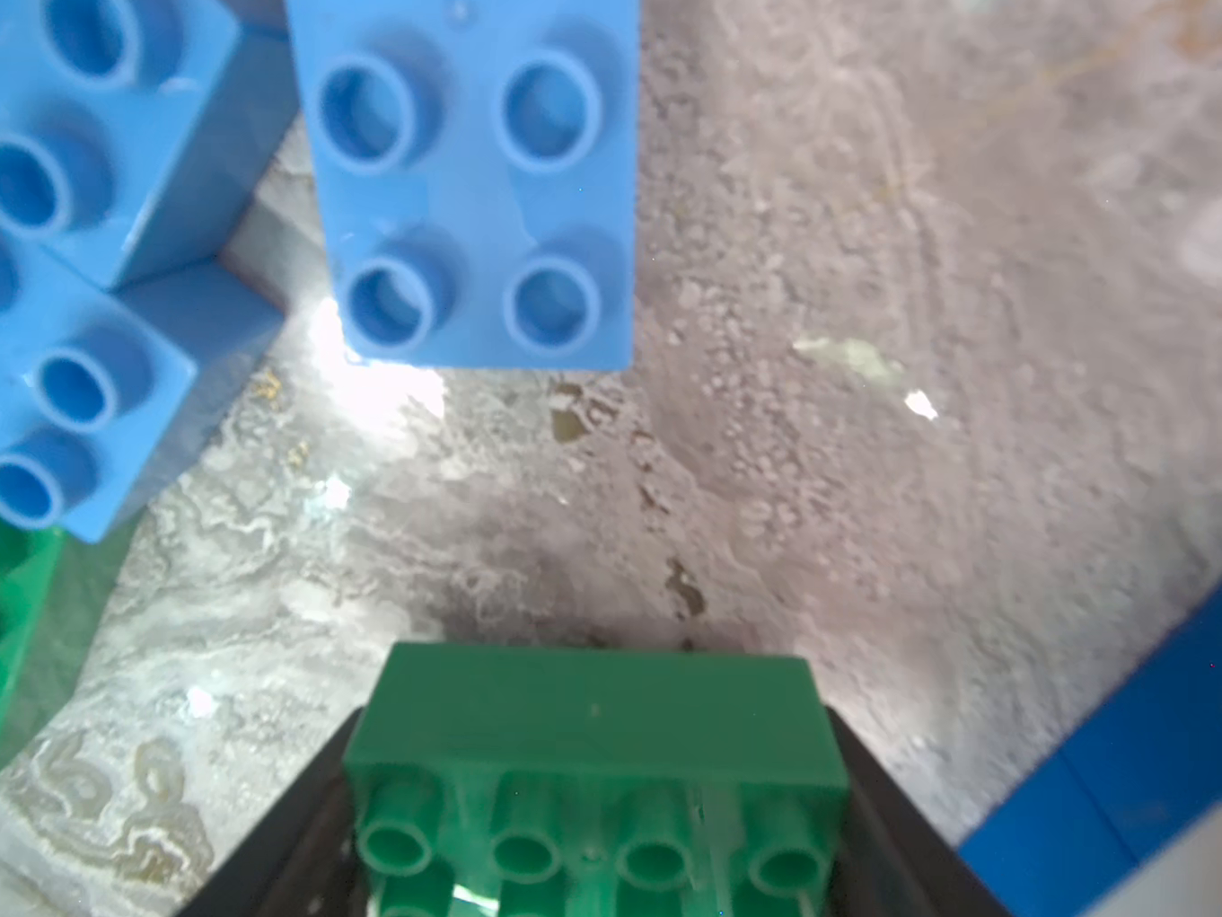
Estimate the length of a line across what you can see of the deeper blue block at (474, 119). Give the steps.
Physical span ≈ 2.9 cm
Edge pixels: (307, 119), (635, 119)
Span in pixels = 635 - 307 = 328 px
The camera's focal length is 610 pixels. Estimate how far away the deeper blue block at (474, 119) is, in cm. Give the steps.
Depth = focal length × physical span / span in pixels = 610 × 2.9 / 328 = 5.4 cm
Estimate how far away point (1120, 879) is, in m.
0.09
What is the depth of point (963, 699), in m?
0.10
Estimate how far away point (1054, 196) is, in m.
0.07
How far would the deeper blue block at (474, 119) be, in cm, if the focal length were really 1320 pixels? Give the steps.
Depth = focal length × physical span / span in pixels = 1320 × 2.9 / 328 = 11.7 cm
